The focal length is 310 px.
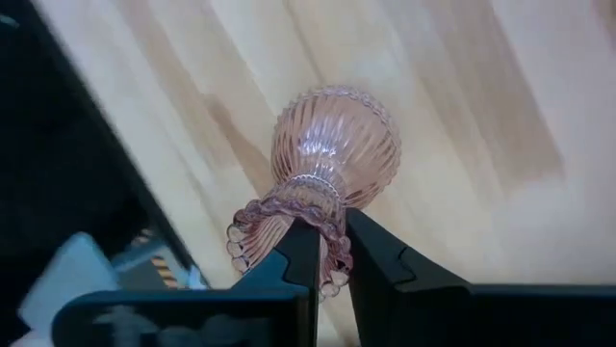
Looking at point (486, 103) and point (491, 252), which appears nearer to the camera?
point (486, 103)

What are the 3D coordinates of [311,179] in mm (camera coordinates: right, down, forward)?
(2, 3, 108)

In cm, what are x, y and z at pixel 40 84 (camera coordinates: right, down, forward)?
(-24.3, -8.0, 28.4)

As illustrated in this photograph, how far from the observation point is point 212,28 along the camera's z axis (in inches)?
8.11

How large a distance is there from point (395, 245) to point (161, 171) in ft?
0.78

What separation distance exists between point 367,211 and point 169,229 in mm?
182

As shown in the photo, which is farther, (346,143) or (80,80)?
(80,80)

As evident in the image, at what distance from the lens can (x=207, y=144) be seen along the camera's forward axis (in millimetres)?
237

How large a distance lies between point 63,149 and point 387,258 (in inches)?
13.73

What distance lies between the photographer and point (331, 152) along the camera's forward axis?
0.413 feet

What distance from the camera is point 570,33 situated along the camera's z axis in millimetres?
141

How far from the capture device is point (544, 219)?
0.548 feet

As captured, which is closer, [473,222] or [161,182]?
[473,222]

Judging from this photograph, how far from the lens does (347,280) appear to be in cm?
9.6

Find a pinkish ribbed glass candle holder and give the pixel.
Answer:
(335, 145)

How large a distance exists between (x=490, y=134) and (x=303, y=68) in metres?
0.11

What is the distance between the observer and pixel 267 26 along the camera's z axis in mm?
192

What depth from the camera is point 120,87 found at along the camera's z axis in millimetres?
251
